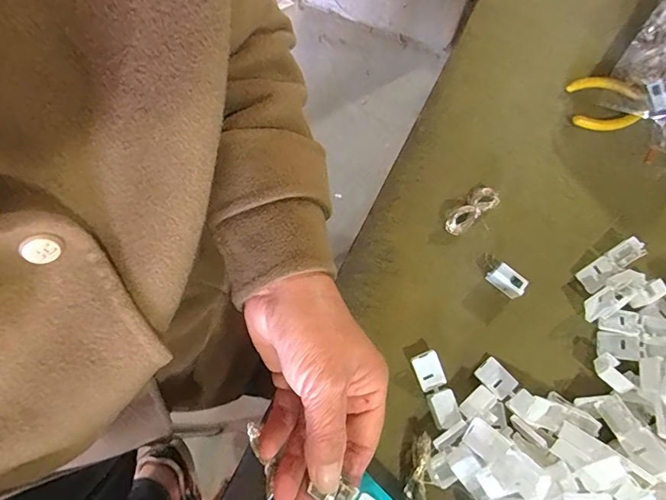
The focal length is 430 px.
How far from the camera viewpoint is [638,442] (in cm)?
27.3

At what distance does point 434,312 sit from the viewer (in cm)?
33.7

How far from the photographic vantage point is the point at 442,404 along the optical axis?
30.5 cm

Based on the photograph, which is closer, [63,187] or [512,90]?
[63,187]

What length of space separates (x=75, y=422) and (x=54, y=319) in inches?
2.07

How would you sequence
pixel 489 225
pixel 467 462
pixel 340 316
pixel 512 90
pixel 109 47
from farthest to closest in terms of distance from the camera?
pixel 512 90, pixel 489 225, pixel 467 462, pixel 340 316, pixel 109 47

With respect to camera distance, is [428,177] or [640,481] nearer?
[640,481]

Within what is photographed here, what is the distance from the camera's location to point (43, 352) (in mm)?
205

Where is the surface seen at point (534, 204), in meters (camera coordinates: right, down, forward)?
(0.168, -0.038, 0.361)

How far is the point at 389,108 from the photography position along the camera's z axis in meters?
1.176

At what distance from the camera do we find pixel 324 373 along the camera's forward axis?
22.9 centimetres

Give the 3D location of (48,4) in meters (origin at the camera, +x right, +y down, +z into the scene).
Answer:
(-0.105, -0.090, 0.159)

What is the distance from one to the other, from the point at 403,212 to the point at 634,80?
217mm

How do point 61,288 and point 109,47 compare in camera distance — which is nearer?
point 109,47

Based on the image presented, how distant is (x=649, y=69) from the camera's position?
345 mm

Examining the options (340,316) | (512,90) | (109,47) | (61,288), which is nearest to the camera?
(109,47)

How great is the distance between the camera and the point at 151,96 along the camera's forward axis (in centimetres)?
18.3

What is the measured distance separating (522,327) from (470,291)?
47 millimetres

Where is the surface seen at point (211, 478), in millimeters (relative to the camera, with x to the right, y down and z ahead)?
(-250, 471, 892)

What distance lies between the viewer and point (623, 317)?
327mm

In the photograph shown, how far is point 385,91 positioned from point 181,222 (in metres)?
1.093

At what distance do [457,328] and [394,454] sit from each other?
0.103m

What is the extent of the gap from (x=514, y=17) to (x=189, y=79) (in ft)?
1.196
